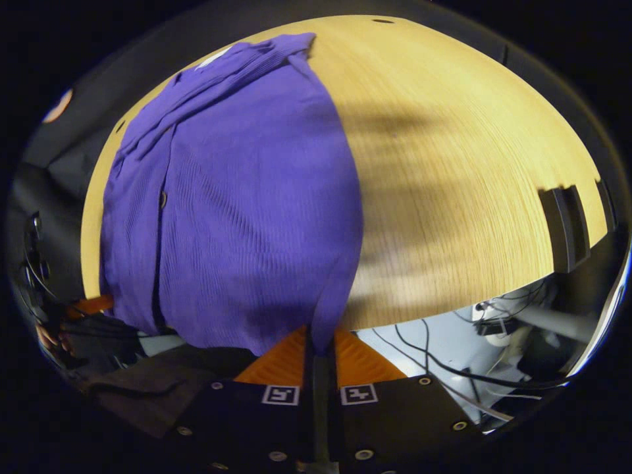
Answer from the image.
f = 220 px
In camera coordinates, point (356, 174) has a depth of 0.129 metres.
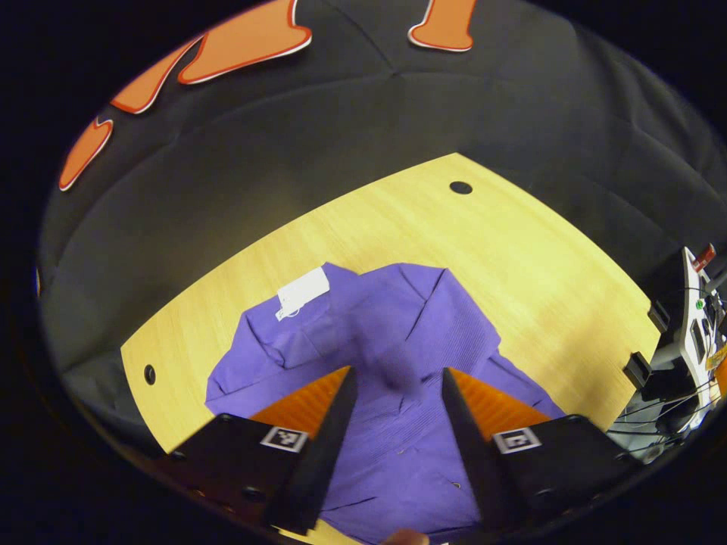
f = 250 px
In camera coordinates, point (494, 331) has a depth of 0.284 metres.
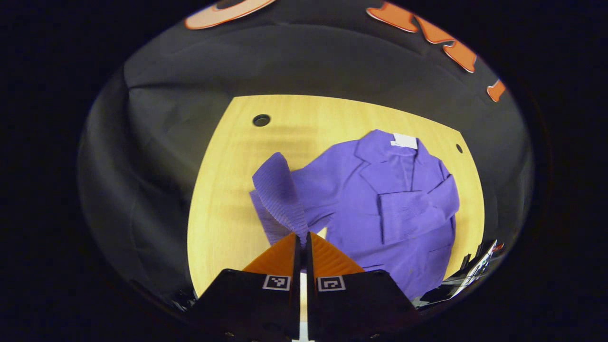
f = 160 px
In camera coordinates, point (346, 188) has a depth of 0.339 metres.
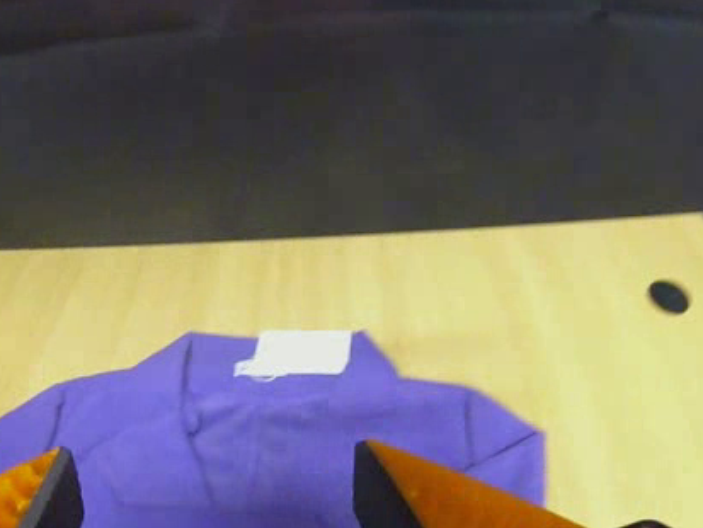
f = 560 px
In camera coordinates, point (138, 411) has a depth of 0.435 metres.
